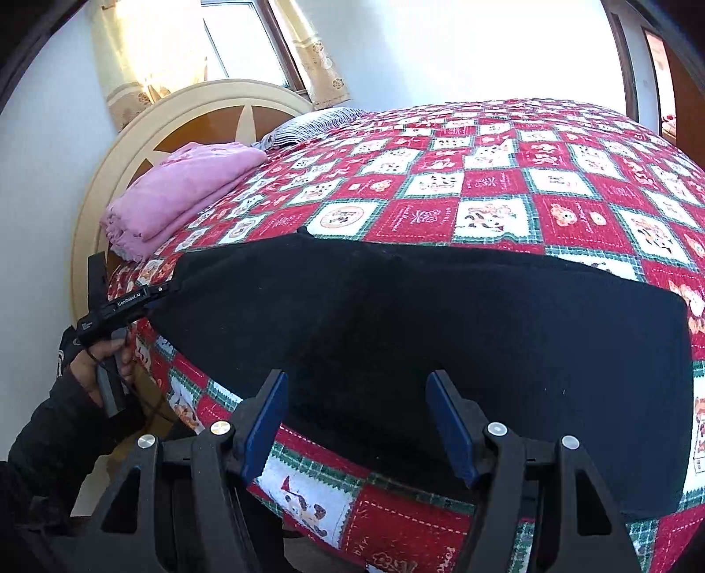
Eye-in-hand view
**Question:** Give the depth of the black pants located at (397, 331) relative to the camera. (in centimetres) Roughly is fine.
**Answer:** 16

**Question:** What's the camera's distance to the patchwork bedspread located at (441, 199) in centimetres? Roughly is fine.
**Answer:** 28

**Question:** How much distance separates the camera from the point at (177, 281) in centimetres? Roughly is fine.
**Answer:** 33

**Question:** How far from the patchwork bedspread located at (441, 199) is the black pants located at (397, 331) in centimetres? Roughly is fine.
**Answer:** 19

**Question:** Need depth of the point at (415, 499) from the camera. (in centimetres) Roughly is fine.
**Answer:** 11

